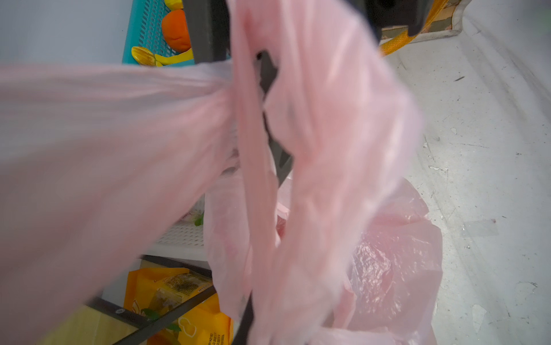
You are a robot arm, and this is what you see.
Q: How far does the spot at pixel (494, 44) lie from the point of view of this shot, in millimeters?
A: about 285 mm
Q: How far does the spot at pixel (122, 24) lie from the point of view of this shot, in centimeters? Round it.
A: about 42 cm
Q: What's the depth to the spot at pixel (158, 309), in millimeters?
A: about 279 mm
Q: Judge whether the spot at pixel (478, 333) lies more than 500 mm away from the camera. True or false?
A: false
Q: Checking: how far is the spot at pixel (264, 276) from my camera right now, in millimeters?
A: about 69 mm
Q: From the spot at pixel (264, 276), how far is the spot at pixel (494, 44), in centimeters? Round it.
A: about 45 cm
